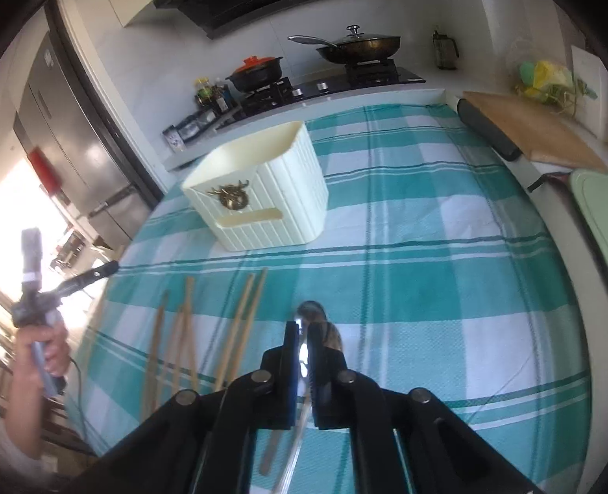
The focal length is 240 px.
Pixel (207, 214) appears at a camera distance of 301 millimetres.
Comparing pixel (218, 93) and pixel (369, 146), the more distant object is pixel (218, 93).
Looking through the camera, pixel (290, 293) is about 271 millimetres away.
